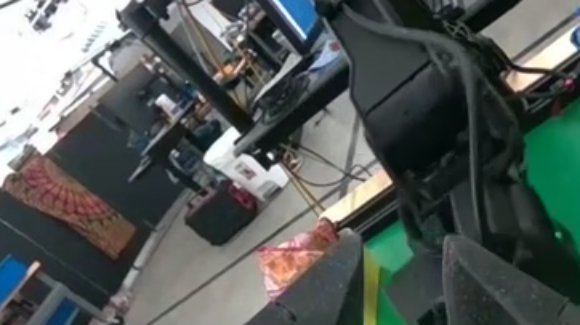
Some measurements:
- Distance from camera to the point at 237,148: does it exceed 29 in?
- Yes
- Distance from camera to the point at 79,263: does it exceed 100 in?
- Yes
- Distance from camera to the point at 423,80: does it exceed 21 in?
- No
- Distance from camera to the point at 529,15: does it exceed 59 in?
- Yes
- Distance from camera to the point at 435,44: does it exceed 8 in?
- Yes
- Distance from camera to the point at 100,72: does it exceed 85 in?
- Yes
